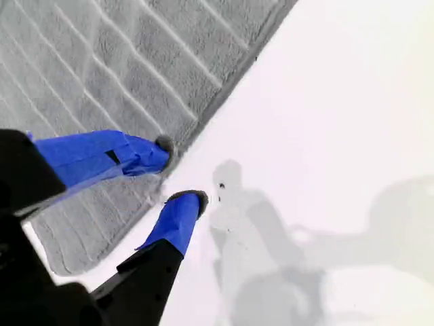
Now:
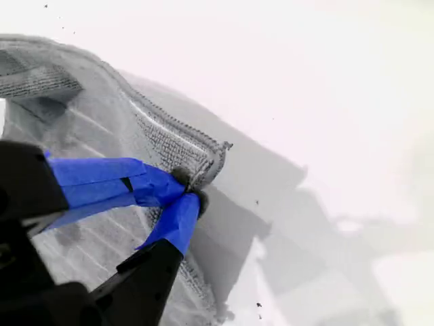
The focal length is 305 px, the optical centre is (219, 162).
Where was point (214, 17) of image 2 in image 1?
out of view
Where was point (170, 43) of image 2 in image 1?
out of view
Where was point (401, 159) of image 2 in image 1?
out of view
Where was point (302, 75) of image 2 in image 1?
out of view
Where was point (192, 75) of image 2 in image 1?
out of view
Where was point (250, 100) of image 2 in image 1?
out of view
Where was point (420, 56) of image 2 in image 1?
out of view
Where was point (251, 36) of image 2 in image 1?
out of view
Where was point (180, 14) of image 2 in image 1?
out of view
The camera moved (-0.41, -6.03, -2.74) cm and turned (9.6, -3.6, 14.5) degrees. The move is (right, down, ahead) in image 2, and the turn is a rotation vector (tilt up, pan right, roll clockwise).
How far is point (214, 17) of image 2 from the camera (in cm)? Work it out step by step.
In image 1: out of view, so can't triangulate
Estimated depth ≈ 19.9 cm
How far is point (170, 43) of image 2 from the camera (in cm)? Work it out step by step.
In image 1: out of view, so can't triangulate
Estimated depth ≈ 21.4 cm
